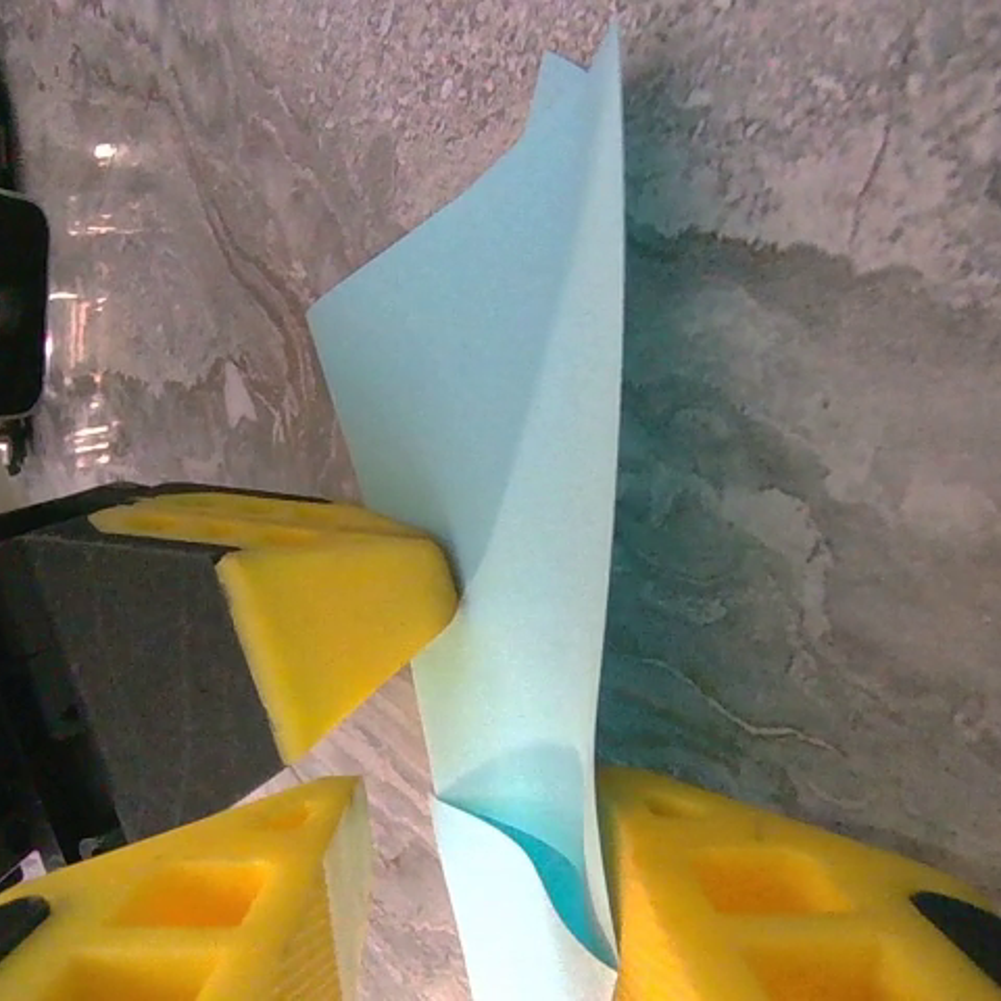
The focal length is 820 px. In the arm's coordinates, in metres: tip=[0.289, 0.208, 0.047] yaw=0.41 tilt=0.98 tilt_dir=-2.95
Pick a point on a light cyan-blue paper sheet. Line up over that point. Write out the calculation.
Light cyan-blue paper sheet: at (470, 349)
Spot straight below the gripper: (675, 722)
Offset right in the picture ≈ -0.041 m
Offset up in the picture ≈ 0.048 m
Picture right, in the arm's axes = (cos(yaw), sin(yaw)) = (cos(0.41), sin(0.41)) = (0.917, 0.399)
Picture up, in the arm's axes = (-sin(yaw), cos(yaw)) = (-0.399, 0.917)
Move = offset right × picture right + offset up × picture up = -0.041 × (0.917, 0.399) + 0.048 × (-0.399, 0.917) = (-0.057, 0.028) m
Goal = tip + move = (0.289, 0.208) + (-0.057, 0.028) = (0.232, 0.236) m
Distance to move = √((-0.057)² + 0.028²) = 0.064 m
Lined up already (within 0.02 m)? 0.064 ≥ 0.02, so no
